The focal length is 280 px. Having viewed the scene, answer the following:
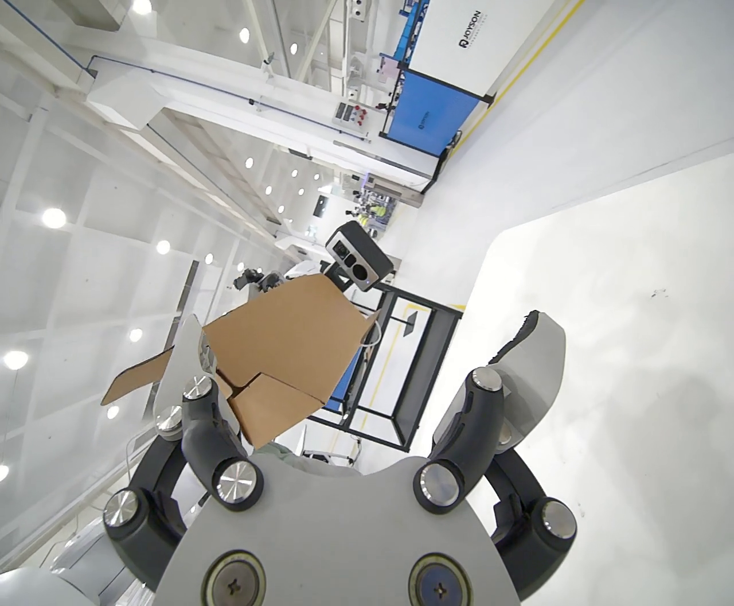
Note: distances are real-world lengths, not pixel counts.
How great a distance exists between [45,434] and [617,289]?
4.99m

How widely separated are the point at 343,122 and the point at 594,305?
4.08 metres

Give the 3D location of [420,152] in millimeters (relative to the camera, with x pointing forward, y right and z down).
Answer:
(3989, 1111, -2221)

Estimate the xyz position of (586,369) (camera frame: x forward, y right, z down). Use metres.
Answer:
(0.286, 0.267, 0.075)

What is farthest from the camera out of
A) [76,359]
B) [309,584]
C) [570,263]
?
[76,359]

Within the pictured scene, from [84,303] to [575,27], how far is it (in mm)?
5314

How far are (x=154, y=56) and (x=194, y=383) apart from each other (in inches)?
158.06

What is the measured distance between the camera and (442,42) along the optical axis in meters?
2.44

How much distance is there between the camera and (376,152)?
3.89 m

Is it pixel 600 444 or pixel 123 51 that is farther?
pixel 123 51

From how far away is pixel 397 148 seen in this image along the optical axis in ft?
12.90

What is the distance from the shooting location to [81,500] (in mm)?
3612

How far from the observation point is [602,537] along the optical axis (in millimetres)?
211

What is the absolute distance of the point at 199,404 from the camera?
3.26 inches

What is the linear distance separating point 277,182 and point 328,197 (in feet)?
3.62

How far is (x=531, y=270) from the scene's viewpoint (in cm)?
43.3

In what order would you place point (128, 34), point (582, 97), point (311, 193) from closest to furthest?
point (582, 97) → point (128, 34) → point (311, 193)

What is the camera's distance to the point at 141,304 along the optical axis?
403.1cm

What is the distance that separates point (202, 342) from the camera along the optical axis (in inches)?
4.37

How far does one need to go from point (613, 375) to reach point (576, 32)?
2.63m

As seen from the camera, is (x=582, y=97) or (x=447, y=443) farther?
(x=582, y=97)

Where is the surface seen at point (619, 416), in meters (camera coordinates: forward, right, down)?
(0.236, 0.259, 0.107)

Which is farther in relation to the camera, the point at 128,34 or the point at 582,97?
the point at 128,34
